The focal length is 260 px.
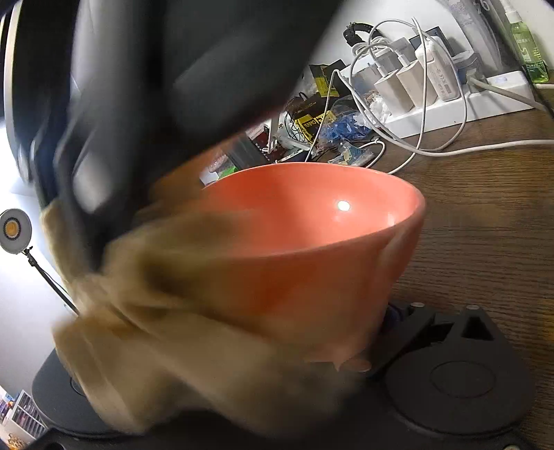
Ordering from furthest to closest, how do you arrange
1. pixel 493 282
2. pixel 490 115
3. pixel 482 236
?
pixel 490 115 > pixel 482 236 > pixel 493 282

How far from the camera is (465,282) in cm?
11.7

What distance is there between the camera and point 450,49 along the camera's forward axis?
0.267 meters

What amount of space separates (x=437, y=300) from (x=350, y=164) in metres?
0.248

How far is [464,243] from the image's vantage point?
0.137 metres

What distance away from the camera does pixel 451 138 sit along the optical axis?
234 mm

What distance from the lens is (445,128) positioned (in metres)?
0.261

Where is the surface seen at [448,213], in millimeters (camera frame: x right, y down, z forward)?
(123, -12, 166)

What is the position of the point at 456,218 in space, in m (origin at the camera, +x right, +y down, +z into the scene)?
(0.124, -0.008, 0.156)

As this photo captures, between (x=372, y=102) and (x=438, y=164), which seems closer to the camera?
(x=438, y=164)

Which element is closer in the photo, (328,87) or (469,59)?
(469,59)

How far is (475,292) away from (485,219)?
5.9 cm

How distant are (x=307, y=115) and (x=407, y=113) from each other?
29.3cm

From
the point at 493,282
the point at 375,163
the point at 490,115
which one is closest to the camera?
the point at 493,282

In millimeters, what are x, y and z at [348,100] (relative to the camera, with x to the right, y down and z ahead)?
(124, -246, 441)

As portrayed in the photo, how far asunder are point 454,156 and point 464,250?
127mm

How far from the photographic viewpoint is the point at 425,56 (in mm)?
202

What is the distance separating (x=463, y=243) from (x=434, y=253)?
0.071 feet

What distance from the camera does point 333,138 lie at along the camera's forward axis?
45.8 centimetres

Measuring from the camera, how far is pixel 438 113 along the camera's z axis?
0.837 feet

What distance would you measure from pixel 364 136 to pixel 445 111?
17.4 cm

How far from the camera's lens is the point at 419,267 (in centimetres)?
15.1

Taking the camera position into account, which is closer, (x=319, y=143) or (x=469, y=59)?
(x=469, y=59)
